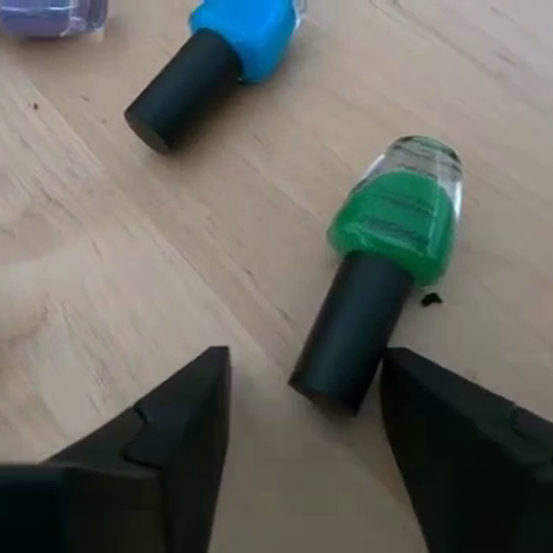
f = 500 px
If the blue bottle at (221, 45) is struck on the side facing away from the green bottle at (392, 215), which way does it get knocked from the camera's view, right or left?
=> Right
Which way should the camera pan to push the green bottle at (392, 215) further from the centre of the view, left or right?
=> Left
